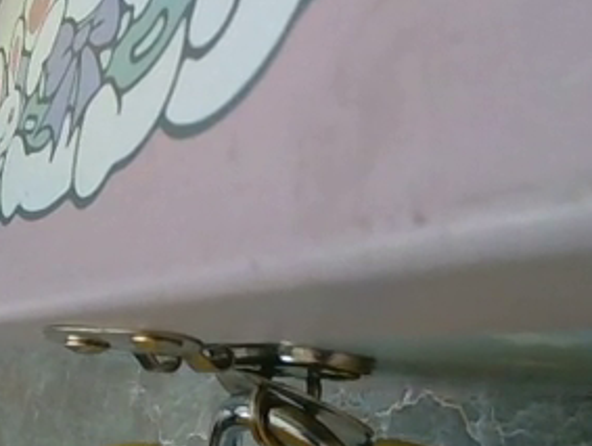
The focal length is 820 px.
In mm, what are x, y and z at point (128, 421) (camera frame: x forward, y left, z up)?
(218, 44, -52)

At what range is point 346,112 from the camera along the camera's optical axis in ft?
0.157

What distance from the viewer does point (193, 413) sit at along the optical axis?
0.192 m

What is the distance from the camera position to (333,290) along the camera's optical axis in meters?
0.049

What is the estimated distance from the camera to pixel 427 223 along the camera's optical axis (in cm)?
4.1

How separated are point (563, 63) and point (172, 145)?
34 mm

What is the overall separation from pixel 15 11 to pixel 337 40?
0.254 feet

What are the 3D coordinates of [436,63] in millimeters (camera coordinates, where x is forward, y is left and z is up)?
(44, -8, 9)

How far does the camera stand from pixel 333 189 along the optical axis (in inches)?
1.85

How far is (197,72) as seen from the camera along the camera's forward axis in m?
0.063

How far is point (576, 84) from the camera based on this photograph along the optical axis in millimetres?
37

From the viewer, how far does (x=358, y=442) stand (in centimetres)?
9.7

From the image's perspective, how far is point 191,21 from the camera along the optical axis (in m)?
0.066

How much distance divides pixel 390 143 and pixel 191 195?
0.064 ft

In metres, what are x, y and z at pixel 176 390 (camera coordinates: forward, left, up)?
(0.201, 0.029, -0.041)

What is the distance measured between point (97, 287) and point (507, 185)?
0.041 metres
